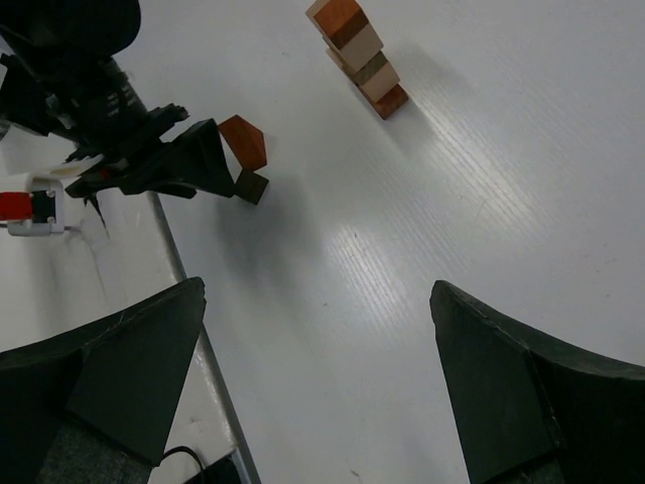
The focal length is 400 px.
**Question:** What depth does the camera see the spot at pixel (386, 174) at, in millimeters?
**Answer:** 353 millimeters

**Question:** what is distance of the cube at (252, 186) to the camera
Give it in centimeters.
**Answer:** 41.4 centimeters

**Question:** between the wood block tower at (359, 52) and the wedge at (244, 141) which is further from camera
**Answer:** the wedge

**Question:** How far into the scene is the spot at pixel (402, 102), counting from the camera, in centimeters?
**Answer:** 35.6 centimeters

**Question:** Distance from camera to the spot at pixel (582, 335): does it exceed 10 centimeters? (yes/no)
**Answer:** yes

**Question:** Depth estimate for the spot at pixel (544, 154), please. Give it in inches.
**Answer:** 11.5 inches

